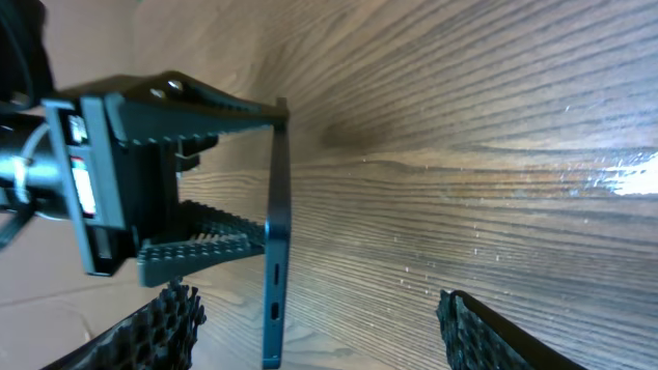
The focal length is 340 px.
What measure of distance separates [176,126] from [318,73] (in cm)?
17.9

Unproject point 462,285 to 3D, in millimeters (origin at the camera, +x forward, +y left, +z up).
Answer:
(215, -85, -64)

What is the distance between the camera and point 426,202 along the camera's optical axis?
0.759ft

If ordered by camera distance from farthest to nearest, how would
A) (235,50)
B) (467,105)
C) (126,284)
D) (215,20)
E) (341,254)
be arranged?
(126,284) → (215,20) → (235,50) → (341,254) → (467,105)

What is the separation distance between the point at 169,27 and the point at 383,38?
19.14 inches

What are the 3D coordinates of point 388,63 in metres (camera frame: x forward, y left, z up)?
(0.248, -0.044, 0.089)

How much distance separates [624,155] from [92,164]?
0.244m

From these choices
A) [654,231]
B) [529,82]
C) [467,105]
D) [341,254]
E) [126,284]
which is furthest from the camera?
[126,284]

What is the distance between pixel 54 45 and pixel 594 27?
91.3cm

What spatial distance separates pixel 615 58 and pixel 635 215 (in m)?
0.073

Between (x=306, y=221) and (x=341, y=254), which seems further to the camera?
(x=306, y=221)

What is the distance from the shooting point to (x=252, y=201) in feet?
1.298

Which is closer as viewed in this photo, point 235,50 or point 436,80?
point 436,80

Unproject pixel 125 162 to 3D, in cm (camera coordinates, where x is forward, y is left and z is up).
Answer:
(16.2, 9.9, 1.1)

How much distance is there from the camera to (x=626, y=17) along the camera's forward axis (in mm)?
153

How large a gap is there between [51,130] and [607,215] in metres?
0.258

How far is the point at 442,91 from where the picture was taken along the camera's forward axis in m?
0.218

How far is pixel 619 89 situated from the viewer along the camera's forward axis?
156mm

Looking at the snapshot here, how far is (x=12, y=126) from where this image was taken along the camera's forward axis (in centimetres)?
17.2

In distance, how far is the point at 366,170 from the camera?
26.8 centimetres

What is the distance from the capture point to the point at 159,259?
18.5 cm

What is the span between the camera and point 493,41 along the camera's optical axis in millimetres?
194
